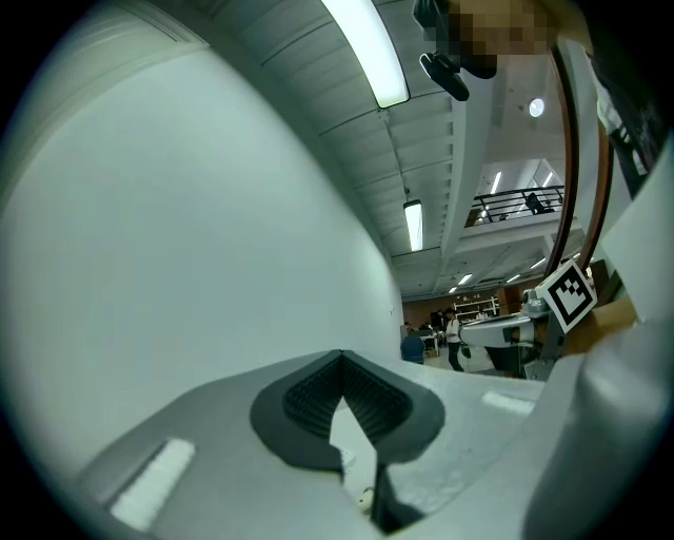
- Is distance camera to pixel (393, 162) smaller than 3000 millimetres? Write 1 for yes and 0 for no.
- 1
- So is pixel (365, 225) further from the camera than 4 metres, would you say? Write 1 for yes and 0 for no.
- 0
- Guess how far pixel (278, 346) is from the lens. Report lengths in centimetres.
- 46.3 centimetres
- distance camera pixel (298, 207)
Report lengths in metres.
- 0.699 metres
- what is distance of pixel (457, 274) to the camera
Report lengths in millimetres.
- 3716 millimetres
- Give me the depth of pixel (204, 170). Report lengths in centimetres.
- 31.4 centimetres
